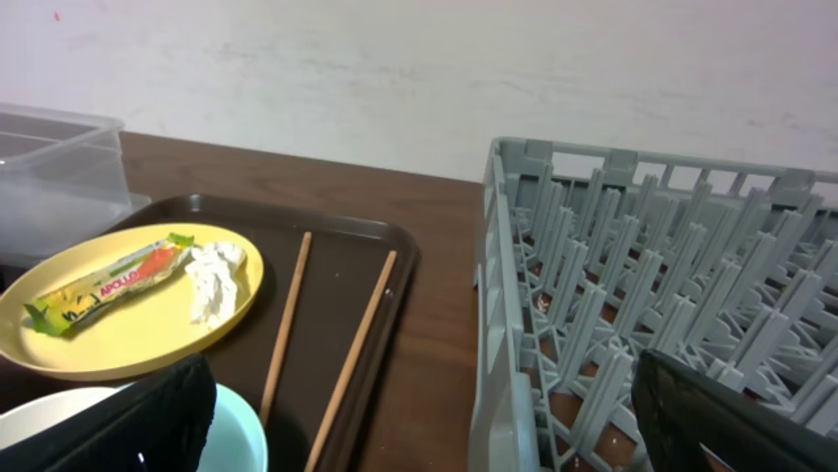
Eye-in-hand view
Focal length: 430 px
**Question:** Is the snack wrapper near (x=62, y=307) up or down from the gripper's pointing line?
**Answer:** down

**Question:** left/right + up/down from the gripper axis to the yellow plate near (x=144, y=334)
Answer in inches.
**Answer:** left: 7.9, down: 5.0

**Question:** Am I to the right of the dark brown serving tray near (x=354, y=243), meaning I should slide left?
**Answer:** Yes.

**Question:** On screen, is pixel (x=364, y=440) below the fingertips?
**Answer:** Yes.

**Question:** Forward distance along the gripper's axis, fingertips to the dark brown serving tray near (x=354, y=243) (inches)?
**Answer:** 12.9

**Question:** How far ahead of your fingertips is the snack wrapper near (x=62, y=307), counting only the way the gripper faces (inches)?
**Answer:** 7.5

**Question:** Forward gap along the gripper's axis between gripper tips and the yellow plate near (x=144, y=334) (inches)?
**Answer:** 7.1

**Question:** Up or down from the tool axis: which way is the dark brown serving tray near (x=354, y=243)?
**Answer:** down

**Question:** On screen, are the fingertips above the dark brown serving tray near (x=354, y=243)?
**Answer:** No.

